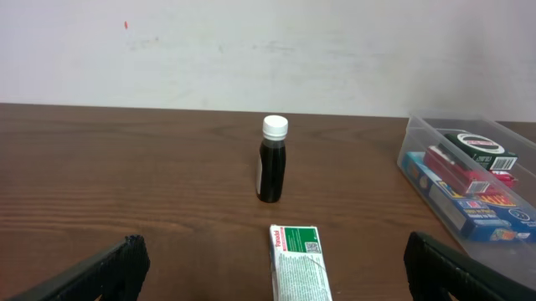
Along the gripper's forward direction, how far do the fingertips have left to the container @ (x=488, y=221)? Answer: 6 in
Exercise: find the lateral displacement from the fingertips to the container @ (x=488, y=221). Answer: 9 in to the right
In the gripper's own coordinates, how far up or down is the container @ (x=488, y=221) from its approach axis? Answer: 5 in down
